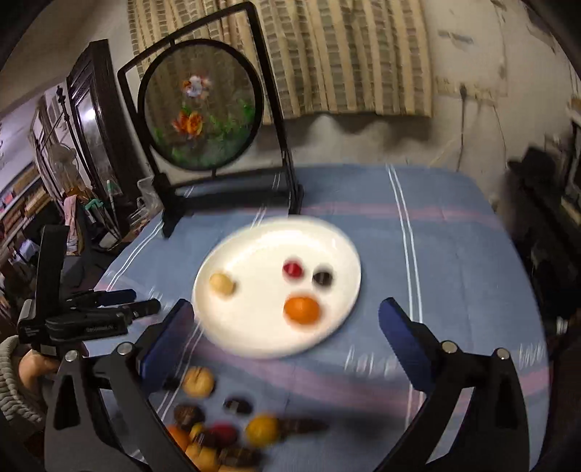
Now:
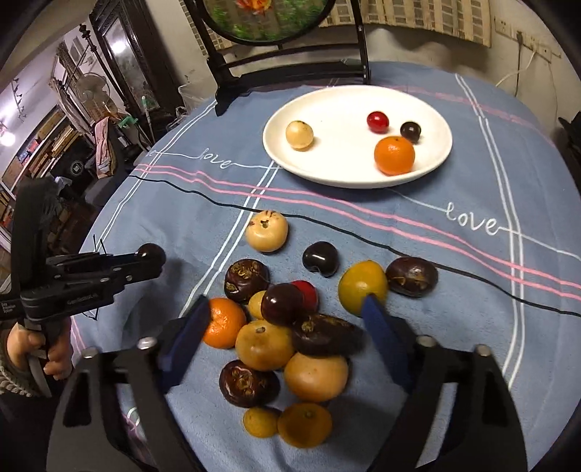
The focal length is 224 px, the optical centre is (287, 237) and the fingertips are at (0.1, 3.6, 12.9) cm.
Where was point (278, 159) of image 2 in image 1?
[204, 321]
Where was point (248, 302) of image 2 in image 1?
[190, 432]
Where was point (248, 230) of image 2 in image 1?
[184, 383]
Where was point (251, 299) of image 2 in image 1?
[193, 427]
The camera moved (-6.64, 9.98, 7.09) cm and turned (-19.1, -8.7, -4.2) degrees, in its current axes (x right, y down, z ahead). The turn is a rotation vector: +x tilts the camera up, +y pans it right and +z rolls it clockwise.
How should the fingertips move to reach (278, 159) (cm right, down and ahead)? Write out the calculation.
In image 1: (204, 321)
Lens distortion: too large to triangulate
Estimated depth ≈ 24.1 cm
Right of the camera ≈ -1.0 cm
Down from the camera ≈ -8.7 cm
Offset = (right, down, depth) - fingertips = (-1.0, -8.7, 24.1) - (0.1, 3.6, 12.9) = (-1.1, -12.3, 11.2) cm
Is that point where the fingertips would close? no
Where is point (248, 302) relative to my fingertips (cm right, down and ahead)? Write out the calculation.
In image 1: (190, 432)
Lens distortion: too large to triangulate
Estimated depth ≈ 18.0 cm
Right of the camera ≈ -3.3 cm
Down from the camera ≈ 5.5 cm
Offset = (right, down, depth) - fingertips = (-3.3, 5.5, 18.0) - (0.1, 3.6, 12.9) = (-3.4, 1.9, 5.1) cm
Is that point where the fingertips would close? no
